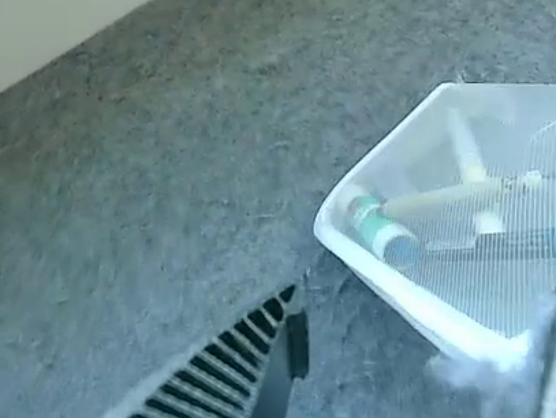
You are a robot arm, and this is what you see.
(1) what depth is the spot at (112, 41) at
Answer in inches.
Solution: about 20.4 in
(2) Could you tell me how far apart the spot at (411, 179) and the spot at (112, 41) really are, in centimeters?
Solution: about 29.1 cm
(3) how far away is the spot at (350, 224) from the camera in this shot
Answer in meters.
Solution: about 0.364 m
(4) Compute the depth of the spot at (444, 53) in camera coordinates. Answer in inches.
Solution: about 15.9 in
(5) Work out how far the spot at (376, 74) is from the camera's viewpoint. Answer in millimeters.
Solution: about 416 mm
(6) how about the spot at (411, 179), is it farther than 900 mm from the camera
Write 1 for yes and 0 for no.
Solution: 0
